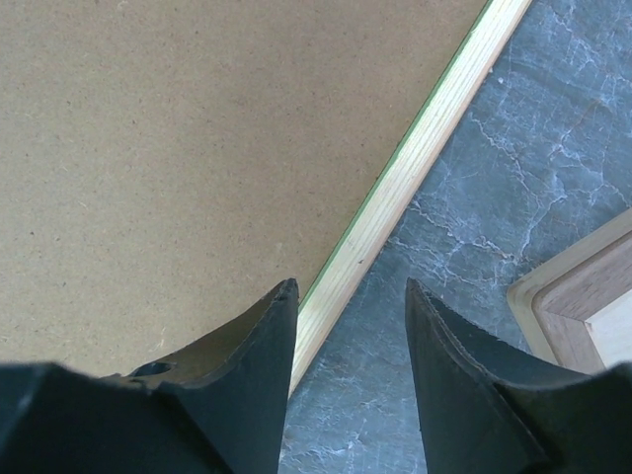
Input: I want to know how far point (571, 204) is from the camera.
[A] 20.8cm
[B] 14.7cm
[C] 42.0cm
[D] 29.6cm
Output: A
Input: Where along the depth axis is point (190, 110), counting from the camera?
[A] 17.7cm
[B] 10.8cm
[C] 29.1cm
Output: A
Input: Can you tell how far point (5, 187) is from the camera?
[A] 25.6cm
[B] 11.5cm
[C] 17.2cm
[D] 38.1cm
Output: C
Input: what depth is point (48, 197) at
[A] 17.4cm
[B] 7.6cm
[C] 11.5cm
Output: A
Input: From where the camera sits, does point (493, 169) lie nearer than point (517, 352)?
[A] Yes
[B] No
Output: B
